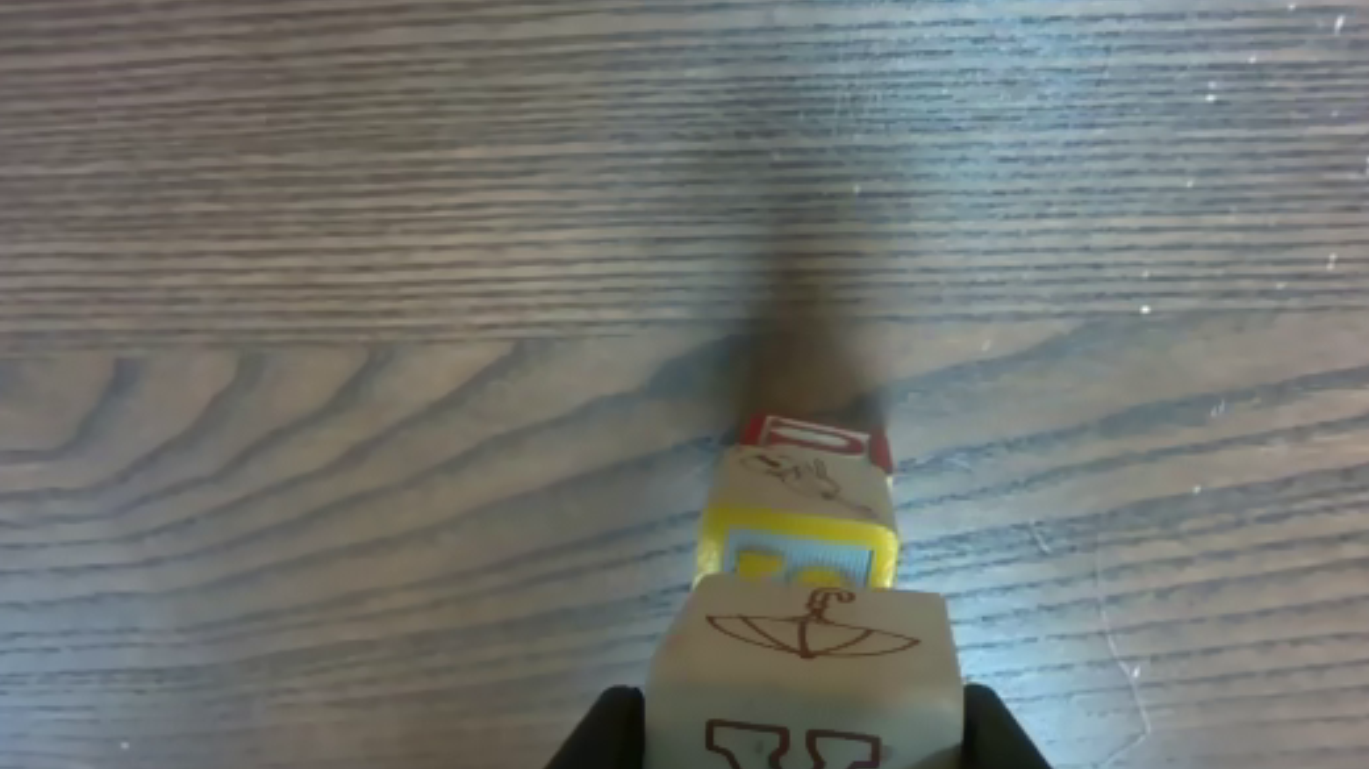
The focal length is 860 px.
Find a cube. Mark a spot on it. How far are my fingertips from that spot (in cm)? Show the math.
Where the fingertips would meet: pixel (767, 738), depth ≈ 9.5 cm
Cube: pixel (804, 707), depth ≈ 8.1 cm
Ahead = object depth - fingertip depth = 8.1 - 9.5 = -1.4 cm
Right of the fingertips ≈ 0.4 cm
Down from the fingertips ≈ -0.8 cm
Total distance = √(ahead² + right² + down²) = √((-1.4)² + 0.4² + (-0.8)²) = 1.7 cm
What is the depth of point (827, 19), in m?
0.164
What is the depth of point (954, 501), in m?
0.187
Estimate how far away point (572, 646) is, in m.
0.204
